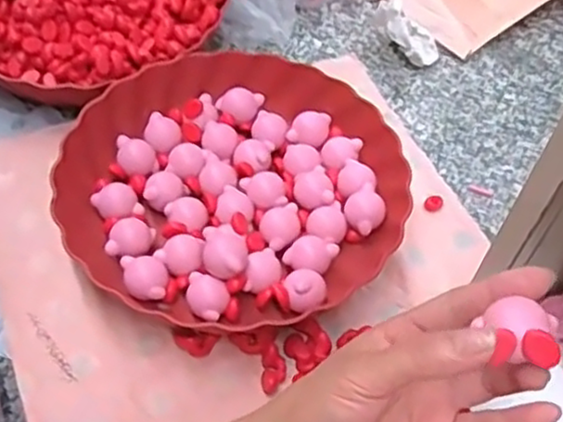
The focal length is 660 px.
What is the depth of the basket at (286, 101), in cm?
48.9
